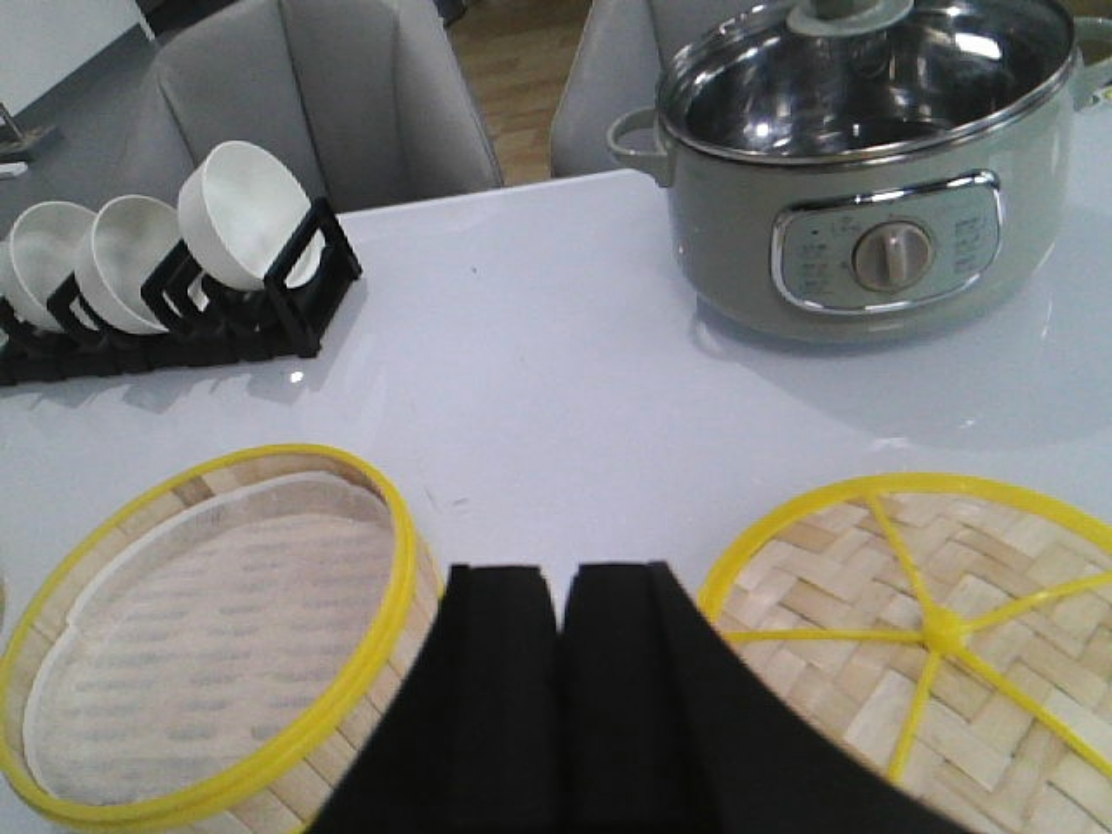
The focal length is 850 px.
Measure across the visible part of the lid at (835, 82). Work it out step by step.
Actual size ≈ 23.1 cm
Edges: (661, 82), (1064, 82)
Size in the image = 1064 - 661 = 403 px
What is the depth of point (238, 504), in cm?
51.9
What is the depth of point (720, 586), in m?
0.42
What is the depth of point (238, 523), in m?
0.52
